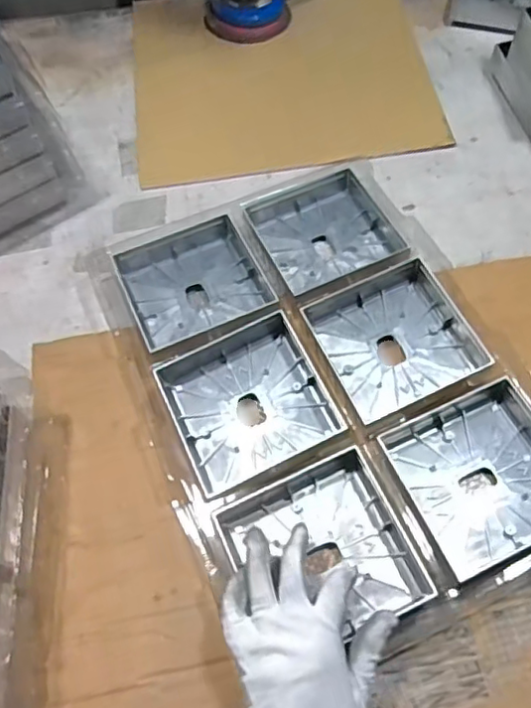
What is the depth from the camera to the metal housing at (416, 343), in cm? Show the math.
Edges: (333, 369), (455, 307)
Actual span across the line of sight ≈ 13.1 cm
Span in the image = √((455 - 333)² + (369 - 307)²) = 137 px
Focal length ≈ 610 px
Distance from the camera = focal length · actual span / span in the image = 610 · 13.1 / 137 = 58.3 cm
